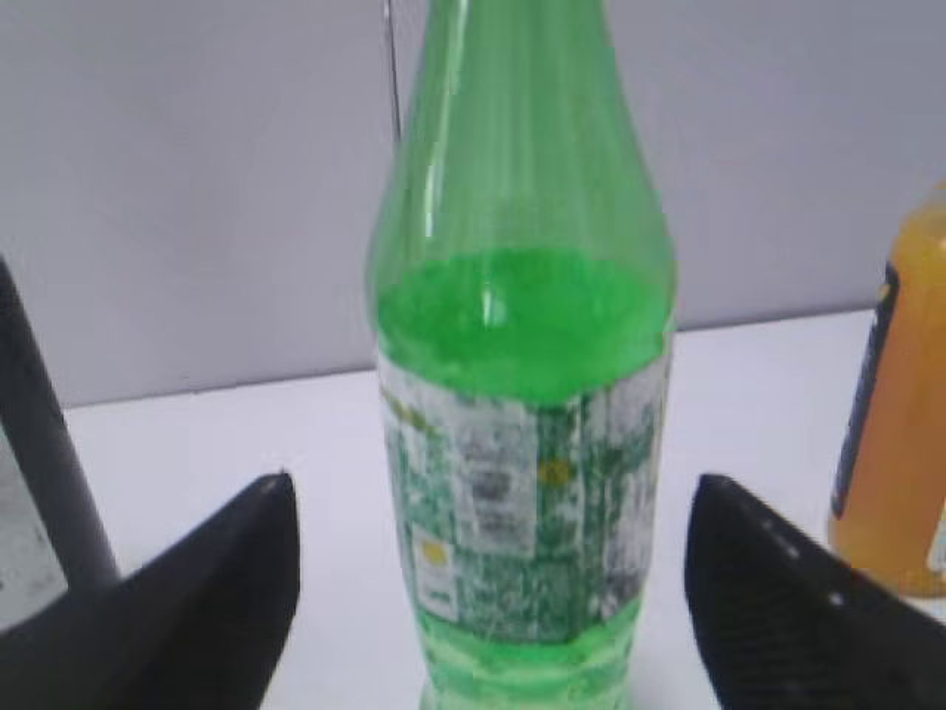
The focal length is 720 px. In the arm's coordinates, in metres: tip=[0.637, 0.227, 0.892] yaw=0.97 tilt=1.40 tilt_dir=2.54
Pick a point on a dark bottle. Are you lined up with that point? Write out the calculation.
Dark bottle: pixel (37, 429)
Going straight down, the gripper lands at: (491, 530)
Error right in the image ≈ -0.131 m
Error up in the image ≈ 0.083 m
Image right, in the arm's axes = (cos(yaw), sin(yaw)) = (cos(0.97), sin(0.97)) = (0.565, 0.825)
Image up, in the arm's axes = (-sin(yaw), cos(yaw)) = (-0.825, 0.565)
Move = error right × image right + error up × image up = -0.131 × (0.565, 0.825) + 0.083 × (-0.825, 0.565) = (-0.142, -0.061) m
New position = tip + move = (0.637, 0.227) + (-0.142, -0.061) = (0.495, 0.166) m
Distance to move = √((-0.142)² + (-0.061)²) = 0.155 m
Lined up (within 0.02 m)? 0.155 ≥ 0.02, so no
